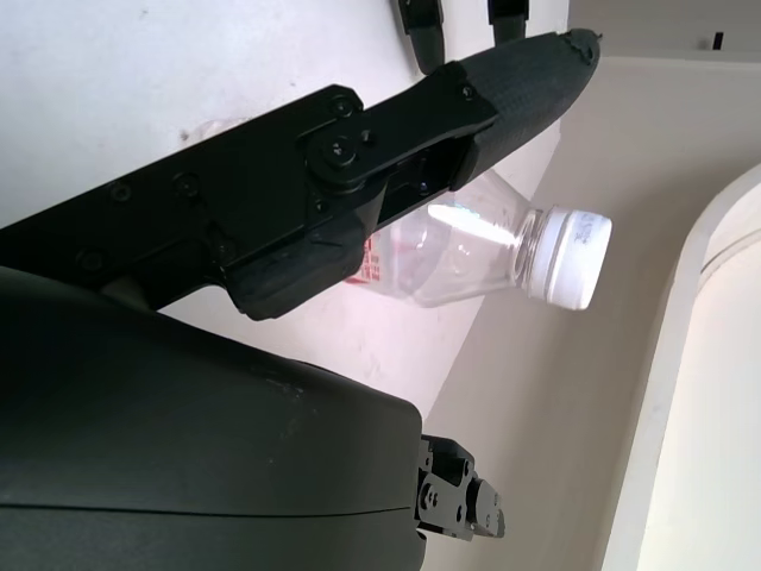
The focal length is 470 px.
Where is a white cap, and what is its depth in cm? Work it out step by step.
Position in the image: (574, 238)
Endpoints: (555, 303), (581, 212)
Span in the image = sqrt((581 - 555)**2 + (303 - 212)**2) = 95 px
Real span ~ 3.0 cm
Depth = focal length * real span / span in the image = 470 * 3.0 / 95 = 14.8 cm
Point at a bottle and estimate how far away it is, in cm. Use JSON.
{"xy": [479, 240], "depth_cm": 15.2}
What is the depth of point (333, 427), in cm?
7.8
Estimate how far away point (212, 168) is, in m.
0.077
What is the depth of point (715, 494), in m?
0.739
